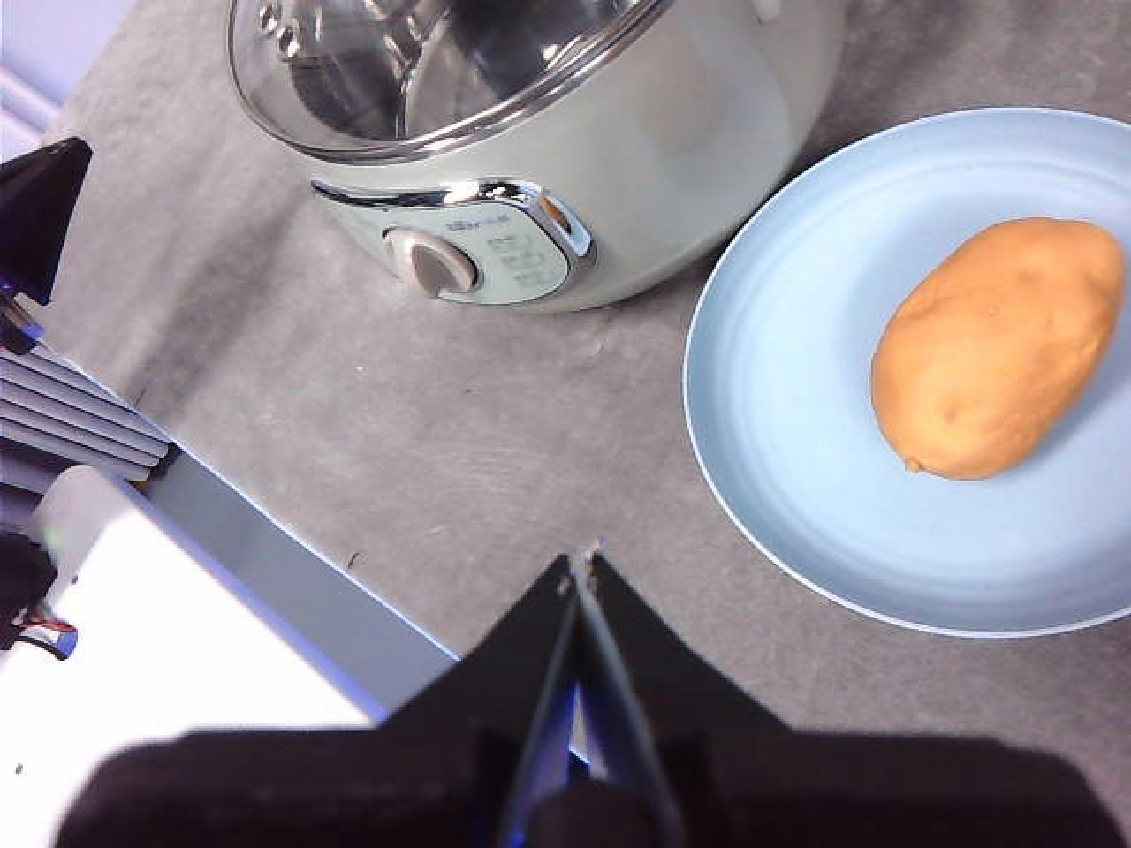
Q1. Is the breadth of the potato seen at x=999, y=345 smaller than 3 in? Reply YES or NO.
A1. YES

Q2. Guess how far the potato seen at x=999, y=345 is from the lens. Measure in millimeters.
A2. About 244 mm

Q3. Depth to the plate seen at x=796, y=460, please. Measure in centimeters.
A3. About 31.4 cm

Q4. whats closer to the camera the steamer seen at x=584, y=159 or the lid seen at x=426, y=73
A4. The steamer

